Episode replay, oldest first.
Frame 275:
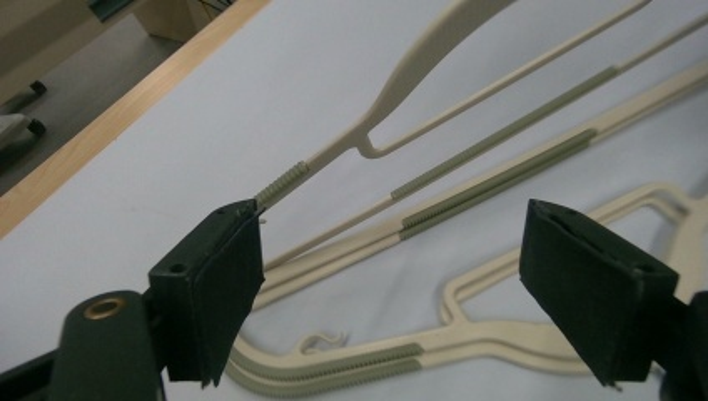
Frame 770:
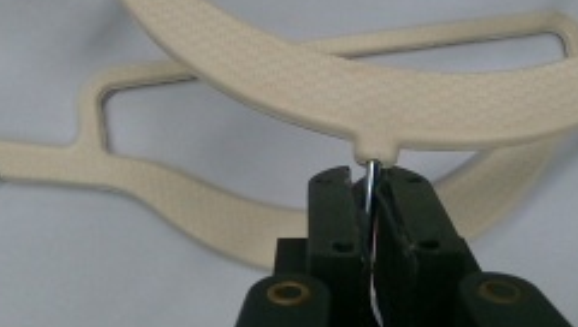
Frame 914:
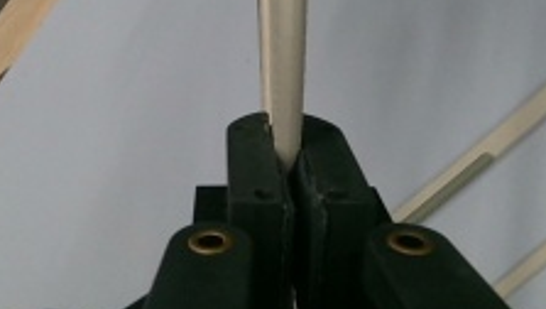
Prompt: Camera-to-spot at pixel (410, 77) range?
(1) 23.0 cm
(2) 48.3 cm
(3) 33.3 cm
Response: 3

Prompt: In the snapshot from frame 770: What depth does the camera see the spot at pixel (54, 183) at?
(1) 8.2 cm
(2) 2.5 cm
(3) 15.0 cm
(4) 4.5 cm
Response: 3

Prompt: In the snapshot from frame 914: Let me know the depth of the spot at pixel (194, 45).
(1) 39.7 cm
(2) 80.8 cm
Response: 1

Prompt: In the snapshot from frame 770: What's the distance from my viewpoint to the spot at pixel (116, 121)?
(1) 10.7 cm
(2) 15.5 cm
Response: 2

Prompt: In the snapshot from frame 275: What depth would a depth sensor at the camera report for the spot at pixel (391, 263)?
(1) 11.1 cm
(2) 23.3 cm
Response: 2

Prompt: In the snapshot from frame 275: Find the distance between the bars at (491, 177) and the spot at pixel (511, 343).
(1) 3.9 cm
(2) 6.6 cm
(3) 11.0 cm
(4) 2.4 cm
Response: 3

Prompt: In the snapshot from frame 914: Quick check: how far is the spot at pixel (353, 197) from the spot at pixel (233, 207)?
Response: 1.8 cm

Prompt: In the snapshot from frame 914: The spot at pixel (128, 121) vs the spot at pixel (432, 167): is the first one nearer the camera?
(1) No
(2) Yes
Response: 1

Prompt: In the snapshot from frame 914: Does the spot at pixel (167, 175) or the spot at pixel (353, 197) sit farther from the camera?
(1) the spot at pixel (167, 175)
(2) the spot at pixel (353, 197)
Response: 1

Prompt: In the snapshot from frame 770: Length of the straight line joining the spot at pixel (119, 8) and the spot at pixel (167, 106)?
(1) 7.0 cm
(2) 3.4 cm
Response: 2

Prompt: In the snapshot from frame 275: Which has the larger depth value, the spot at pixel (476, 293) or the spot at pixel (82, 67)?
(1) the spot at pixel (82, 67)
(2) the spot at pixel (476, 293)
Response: 1

